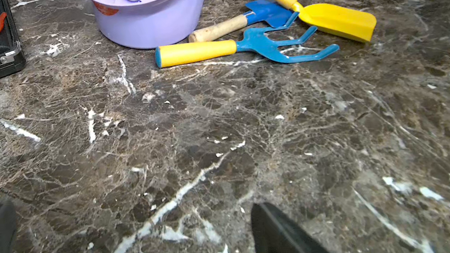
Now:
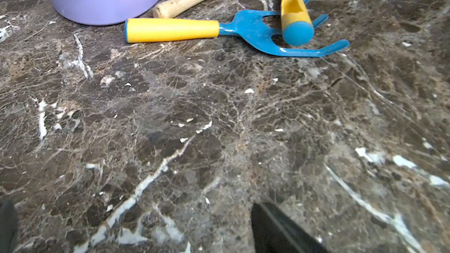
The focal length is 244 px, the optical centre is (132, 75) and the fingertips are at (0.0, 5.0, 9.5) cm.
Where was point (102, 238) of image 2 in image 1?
[147, 232]
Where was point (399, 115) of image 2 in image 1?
[425, 151]
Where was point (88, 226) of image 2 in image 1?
[135, 221]
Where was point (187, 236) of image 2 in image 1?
[224, 239]
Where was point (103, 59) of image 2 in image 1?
[144, 78]
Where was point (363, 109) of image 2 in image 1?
[389, 142]
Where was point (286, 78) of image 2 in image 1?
[314, 108]
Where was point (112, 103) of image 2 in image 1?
[153, 117]
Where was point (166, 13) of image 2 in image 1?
[201, 39]
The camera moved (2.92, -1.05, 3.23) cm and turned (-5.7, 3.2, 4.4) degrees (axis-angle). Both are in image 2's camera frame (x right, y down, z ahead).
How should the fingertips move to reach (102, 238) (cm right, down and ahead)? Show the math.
In image 1: (147, 232)
Lens distortion: small
Corrected for the turn = (147, 232) rotated by (5.7, -3.2, -4.4) degrees = (143, 198)
Disparity in x = 143 − 102 = 41 px
Pixels from centre = 143 − 132 = 11 px
Depth = (focal length × move right − pixels from centre × move ahead) ÷ disparity = (244 × 2.92 − 11 × 3.23) ÷ 41 = (712.48 − 35.53) ÷ 41 = 676.95 ÷ 41 = 16.5 cm
Right of the camera ≈ -2.0 cm
Down from the camera ≈ 10.4 cm
From the fingertips = (right, down, depth) − fingertips = (-2.0, 10.4, 16.5) − (0.0, 5.0, 9.5) = (-2.0, 5.4, 7.0) cm
Between the fingers? no
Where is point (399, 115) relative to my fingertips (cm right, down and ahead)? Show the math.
In image 1: (425, 151)
Lens distortion: small, but non-square pixels can throw off triangulation
Depth ≈ 20.3 cm
Right of the camera ≈ 22.3 cm
Down from the camera ≈ 3.2 cm
From the fingertips = (right, down, depth) − fingertips = (22.3, 3.2, 20.3) − (0.0, 5.0, 9.5) = (22.3, -1.8, 10.8) cm
Between the fingers? no
